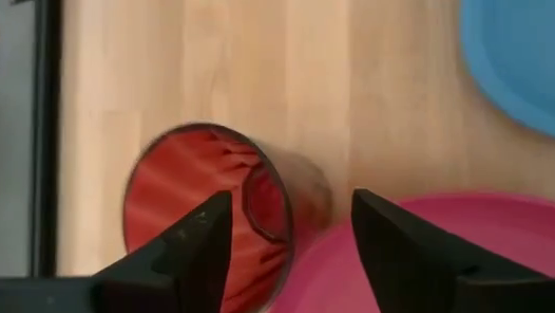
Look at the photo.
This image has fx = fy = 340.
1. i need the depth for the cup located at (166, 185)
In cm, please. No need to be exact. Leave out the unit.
17
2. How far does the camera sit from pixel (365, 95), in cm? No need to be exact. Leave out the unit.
23
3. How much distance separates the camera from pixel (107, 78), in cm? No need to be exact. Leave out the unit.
32
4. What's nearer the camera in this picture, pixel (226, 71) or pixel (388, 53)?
pixel (388, 53)
